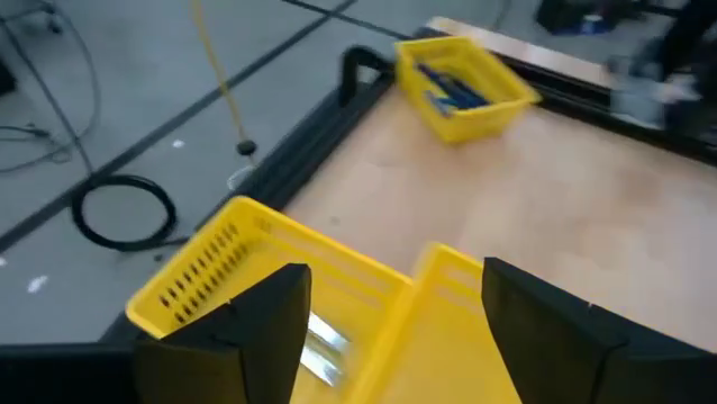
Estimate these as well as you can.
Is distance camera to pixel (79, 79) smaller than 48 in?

no

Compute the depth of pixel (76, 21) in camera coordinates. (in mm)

2189 mm, roughly.

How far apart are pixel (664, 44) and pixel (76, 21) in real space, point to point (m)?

I get 2.841 m.

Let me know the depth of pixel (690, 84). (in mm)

Close to 423 mm.

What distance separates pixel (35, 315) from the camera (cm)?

About 107.7 cm.

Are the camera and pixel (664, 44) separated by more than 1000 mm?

no

